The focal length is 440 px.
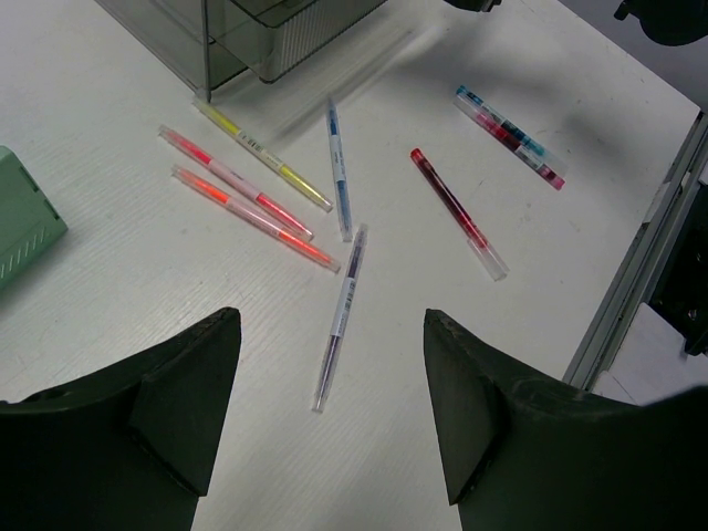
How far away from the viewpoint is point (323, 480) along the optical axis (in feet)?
0.946

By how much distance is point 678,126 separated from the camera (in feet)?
1.757

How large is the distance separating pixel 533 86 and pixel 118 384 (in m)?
0.542

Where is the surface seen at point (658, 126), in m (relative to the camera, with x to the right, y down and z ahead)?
(0.383, -0.175, 0.526)

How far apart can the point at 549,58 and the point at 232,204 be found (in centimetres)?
43.6

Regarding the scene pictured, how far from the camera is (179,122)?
0.366m

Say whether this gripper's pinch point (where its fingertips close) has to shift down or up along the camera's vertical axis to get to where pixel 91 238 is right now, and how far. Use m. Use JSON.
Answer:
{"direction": "up", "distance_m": 0.039}

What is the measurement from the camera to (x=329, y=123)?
1.319 ft

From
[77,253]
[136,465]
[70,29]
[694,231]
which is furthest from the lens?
[694,231]

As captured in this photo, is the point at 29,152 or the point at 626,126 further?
the point at 626,126

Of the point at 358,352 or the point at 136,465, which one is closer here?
the point at 136,465

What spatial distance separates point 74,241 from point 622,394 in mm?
450

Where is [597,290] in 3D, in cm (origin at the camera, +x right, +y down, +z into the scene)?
(23.8, 1.9, 40.6)

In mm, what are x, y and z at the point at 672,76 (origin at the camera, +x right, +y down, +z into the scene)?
(455, -269, 599)

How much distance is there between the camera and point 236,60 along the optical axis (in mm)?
367

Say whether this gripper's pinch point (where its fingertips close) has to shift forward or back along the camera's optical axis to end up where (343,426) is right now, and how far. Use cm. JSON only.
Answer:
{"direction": "forward", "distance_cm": 15.5}

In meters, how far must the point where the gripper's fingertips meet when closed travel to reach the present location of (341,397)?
0.179

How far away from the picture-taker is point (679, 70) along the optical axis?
1.936ft

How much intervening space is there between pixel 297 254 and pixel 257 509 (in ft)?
0.590

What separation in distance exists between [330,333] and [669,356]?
0.315 meters

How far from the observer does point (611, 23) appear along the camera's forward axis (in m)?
0.595

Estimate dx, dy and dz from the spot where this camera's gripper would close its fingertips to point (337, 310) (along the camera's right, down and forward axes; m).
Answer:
(-0.001, 0.014, 0.185)

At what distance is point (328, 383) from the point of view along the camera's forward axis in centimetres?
31.2

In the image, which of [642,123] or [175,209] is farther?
[642,123]

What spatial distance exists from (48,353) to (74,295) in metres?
0.041

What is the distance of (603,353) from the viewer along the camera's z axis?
14.94 inches

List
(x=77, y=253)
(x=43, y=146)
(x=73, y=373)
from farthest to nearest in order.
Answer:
(x=43, y=146) → (x=77, y=253) → (x=73, y=373)
